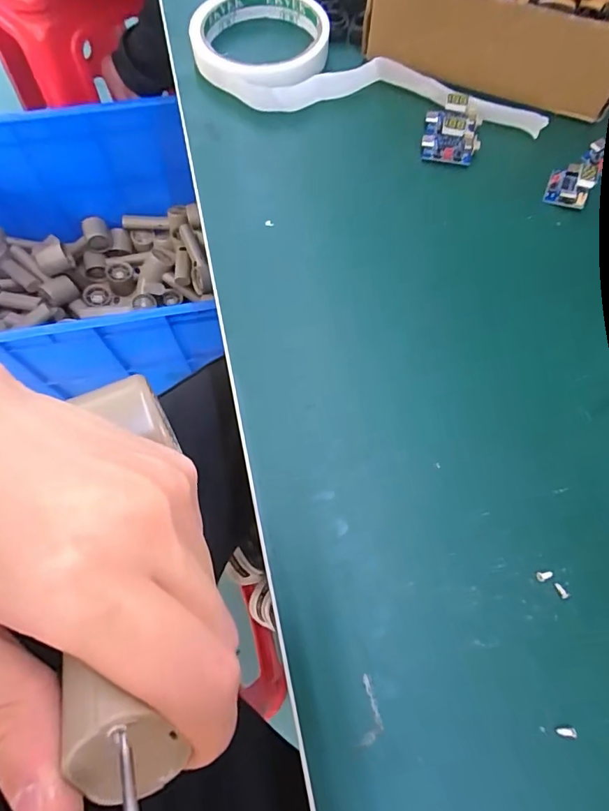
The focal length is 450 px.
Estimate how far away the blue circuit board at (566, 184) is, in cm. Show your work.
Endpoints: (549, 178), (592, 188)
True span ~ 2.6 cm
Span in the image = sqrt((592 - 549)**2 + (188 - 178)**2) = 44 px
Depth = focal length * true span / span in the image = 450 * 2.6 / 44 = 26.6 cm
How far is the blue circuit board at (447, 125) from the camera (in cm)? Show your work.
Endpoints: (451, 92), (451, 165)
True span ~ 4.4 cm
Span in the image = 165 - 92 = 73 px
Depth = focal length * true span / span in the image = 450 * 4.4 / 73 = 27.1 cm
